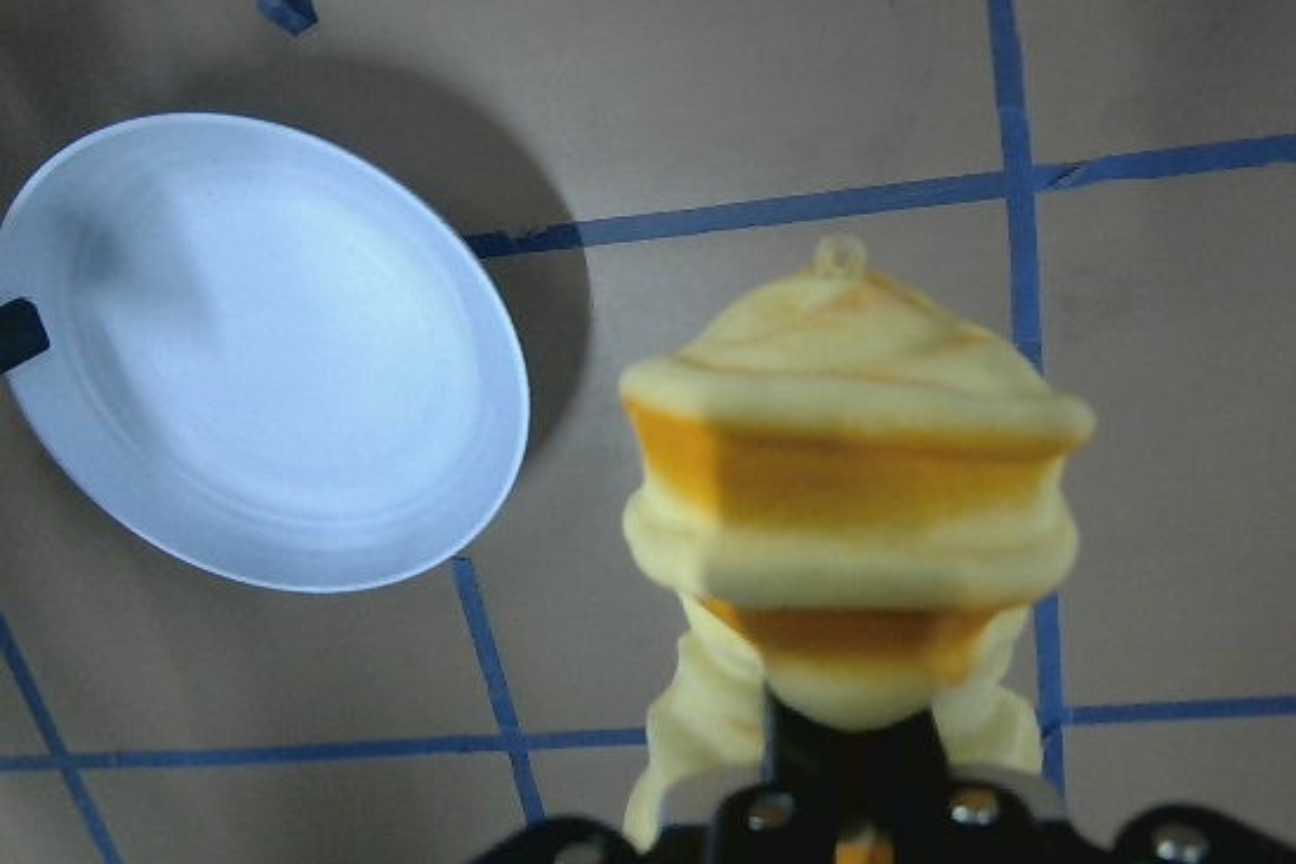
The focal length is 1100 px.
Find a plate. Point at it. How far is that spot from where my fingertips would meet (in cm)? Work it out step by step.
Where the fingertips would meet: at (839, 721), depth ≈ 16.0 cm
Plate: at (279, 380), depth ≈ 44.7 cm
Ahead = object depth - fingertip depth = 44.7 - 16.0 = 28.7 cm
Right of the fingertips ≈ -20.7 cm
Down from the fingertips ≈ -3.6 cm
Total distance = sqrt(ahead^2 + right^2 + down^2) = sqrt(28.7^2 + (-20.7)^2 + (-3.6)^2) = 35.6 cm
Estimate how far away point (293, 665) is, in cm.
50.9
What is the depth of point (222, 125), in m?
0.389
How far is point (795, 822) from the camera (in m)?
0.112
